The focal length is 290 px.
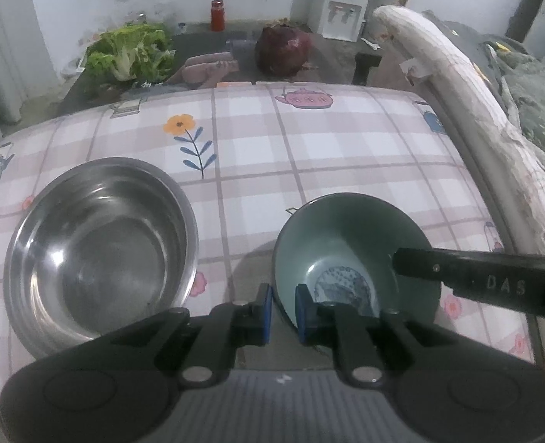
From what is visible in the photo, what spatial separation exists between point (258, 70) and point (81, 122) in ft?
1.016

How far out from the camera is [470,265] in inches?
4.67

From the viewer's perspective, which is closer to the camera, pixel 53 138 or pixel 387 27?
pixel 53 138

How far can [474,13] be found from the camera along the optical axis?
1315 mm

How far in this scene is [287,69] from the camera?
1.402 feet

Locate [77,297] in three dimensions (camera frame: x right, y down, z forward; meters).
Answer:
(-0.163, 0.063, 0.194)

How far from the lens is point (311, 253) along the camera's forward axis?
19.1 centimetres

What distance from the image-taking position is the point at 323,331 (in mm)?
93

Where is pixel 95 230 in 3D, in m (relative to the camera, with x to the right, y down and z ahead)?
(-0.155, 0.008, 0.218)

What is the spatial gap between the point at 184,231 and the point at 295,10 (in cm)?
192.2

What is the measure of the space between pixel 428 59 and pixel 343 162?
309 mm

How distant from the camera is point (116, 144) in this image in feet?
0.932

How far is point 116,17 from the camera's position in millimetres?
1309

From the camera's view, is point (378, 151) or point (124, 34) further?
point (124, 34)

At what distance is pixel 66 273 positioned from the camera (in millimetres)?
202

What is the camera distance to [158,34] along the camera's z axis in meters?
0.404

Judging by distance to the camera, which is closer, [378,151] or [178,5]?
[378,151]

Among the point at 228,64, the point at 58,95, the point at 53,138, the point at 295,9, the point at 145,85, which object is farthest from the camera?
the point at 295,9

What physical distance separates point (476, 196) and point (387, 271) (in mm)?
211

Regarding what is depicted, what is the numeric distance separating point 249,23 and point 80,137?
1704 millimetres

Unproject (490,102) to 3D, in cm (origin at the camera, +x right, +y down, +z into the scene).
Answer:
(31.7, -17.6, 30.6)

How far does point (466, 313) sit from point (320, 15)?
1.733 metres

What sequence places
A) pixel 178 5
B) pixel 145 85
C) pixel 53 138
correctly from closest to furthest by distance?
pixel 53 138, pixel 145 85, pixel 178 5
